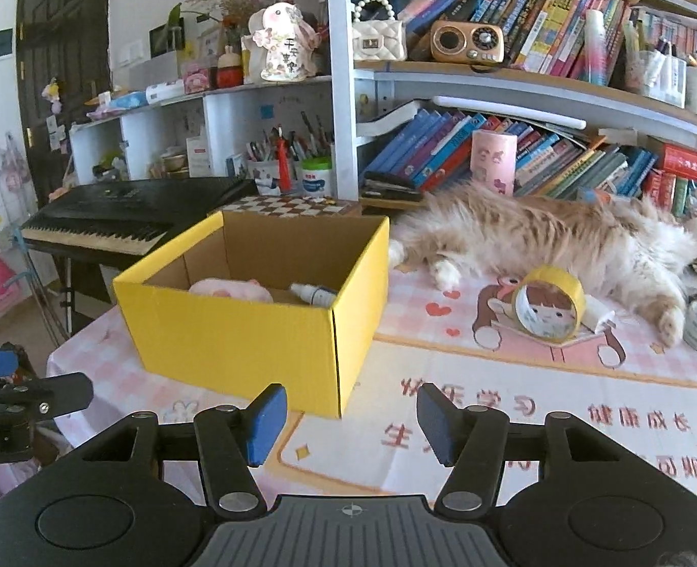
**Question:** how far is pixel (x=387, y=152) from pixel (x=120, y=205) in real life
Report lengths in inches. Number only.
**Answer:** 28.5

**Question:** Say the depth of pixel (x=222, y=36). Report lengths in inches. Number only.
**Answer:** 35.6

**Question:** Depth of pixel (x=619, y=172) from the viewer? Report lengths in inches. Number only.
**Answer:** 23.9

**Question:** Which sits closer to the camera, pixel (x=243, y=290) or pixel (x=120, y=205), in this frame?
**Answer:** pixel (x=243, y=290)

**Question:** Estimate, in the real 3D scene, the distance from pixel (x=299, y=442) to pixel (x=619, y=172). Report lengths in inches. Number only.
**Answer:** 30.1

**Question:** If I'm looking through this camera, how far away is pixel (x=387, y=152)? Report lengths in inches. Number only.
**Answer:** 31.4

